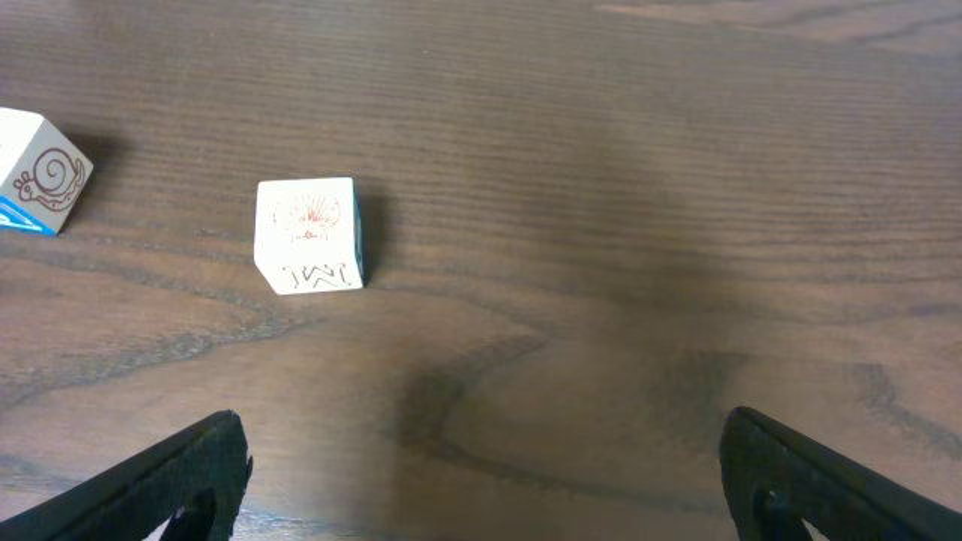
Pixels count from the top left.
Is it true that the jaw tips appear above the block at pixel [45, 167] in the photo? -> No.
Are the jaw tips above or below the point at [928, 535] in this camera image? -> The jaw tips appear above the point at [928, 535] in the camera image.
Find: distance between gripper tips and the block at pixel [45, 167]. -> 17.1 cm away.
